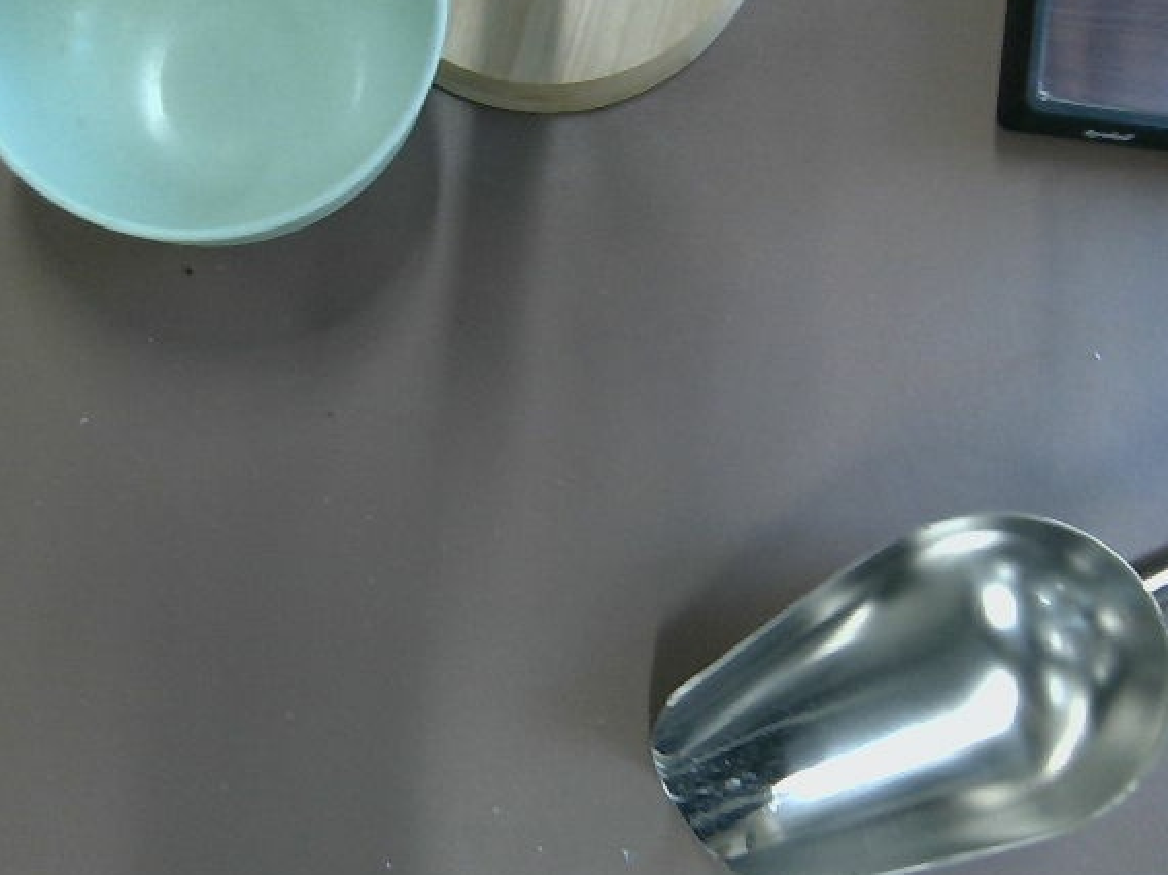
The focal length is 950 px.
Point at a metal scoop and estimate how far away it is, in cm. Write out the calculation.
Pixel: (967, 694)
Edge pixels: (890, 547), (968, 857)
Apparent size = sqrt((968 - 890)^2 + (857 - 547)^2) = 320 px
Real size ≈ 9.7 cm
Distance = focal length * real size / apparent size = 950 * 9.7 / 320 = 28.8 cm
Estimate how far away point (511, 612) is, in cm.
30.8
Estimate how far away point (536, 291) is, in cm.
31.4
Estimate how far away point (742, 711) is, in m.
0.293
